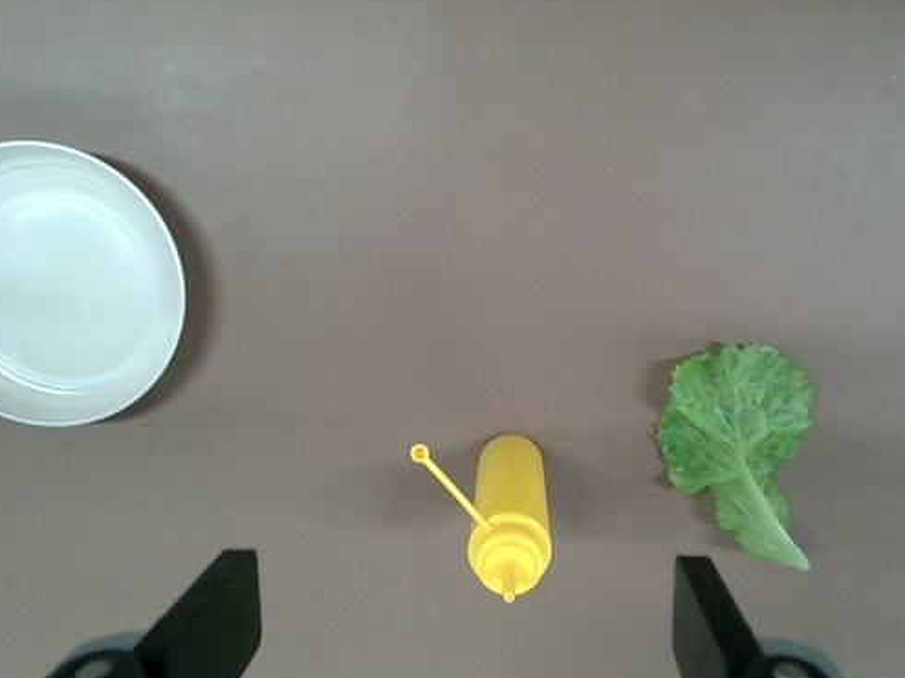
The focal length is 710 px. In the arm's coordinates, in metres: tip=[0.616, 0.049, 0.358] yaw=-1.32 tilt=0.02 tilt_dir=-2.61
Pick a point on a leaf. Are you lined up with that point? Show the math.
Leaf: at (737, 418)
Going straight down, the gripper lands at: (497, 330)
Offset right in the picture ≈ 0.173 m
Offset up in the picture ≈ -0.065 m
Picture right, in the arm's axes = (cos(yaw), sin(yaw)) = (cos(-1.32), sin(-1.32)) = (0.248, -0.969)
Picture up, in the arm's axes = (-sin(yaw), cos(yaw)) = (0.969, 0.248)
Move = offset right × picture right + offset up × picture up = 0.173 × (0.248, -0.969) + (-0.065) × (0.969, 0.248) = (-0.020, -0.184) m
New position = tip + move = (0.616, 0.049) + (-0.020, -0.184) = (0.596, -0.135) m
Length of the move = √((-0.020)² + (-0.184)²) = 0.185 m
Lined up (within 0.02 m)? 0.185 ≥ 0.02, so no
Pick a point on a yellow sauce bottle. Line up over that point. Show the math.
Yellow sauce bottle: at (508, 548)
Going straight down, the gripper lands at: (497, 330)
Offset right in the picture ≈ 0.007 m
Offset up in the picture ≈ -0.099 m
Picture right, in the arm's axes = (cos(yaw), sin(yaw)) = (cos(-1.32), sin(-1.32)) = (0.248, -0.969)
Picture up, in the arm's axes = (-sin(yaw), cos(yaw)) = (0.969, 0.248)
Move = offset right × picture right + offset up × picture up = 0.007 × (0.248, -0.969) + (-0.099) × (0.969, 0.248) = (-0.094, -0.031) m
New position = tip + move = (0.616, 0.049) + (-0.094, -0.031) = (0.522, 0.018) m
Length of the move = √((-0.094)² + (-0.031)²) = 0.099 m
Lined up before moving (within 0.02 m)? 0.099 ≥ 0.02, so no
